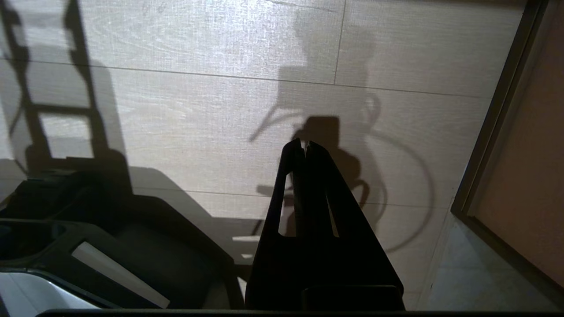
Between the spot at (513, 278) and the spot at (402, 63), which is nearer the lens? The spot at (402, 63) sits closer.
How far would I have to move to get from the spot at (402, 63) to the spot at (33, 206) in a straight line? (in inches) It's about 21.1 inches.
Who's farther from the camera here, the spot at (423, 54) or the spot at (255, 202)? The spot at (255, 202), I'd say.
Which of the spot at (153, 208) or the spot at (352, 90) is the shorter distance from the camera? The spot at (352, 90) is closest.
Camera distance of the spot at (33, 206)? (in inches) About 14.2 inches.
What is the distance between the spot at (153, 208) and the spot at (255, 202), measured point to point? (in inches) About 7.1 inches, straight-line.
